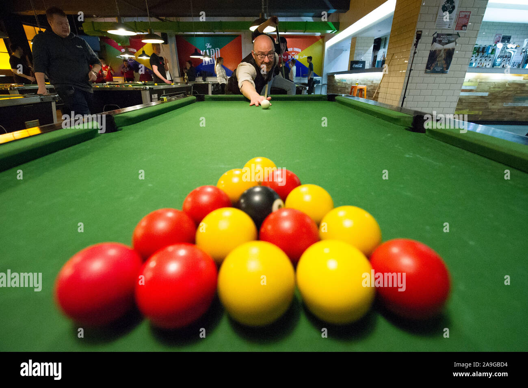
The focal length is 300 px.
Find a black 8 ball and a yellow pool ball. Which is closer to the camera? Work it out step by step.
Black 8 ball: pixel (259, 203), depth ≈ 28.2 cm
Yellow pool ball: pixel (256, 283), depth ≈ 20.6 cm
Compare the depths: 20.6 < 28.2
Closer to the camera: yellow pool ball
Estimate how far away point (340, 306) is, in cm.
20.2
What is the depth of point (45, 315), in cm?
20.7
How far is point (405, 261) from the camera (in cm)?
21.6
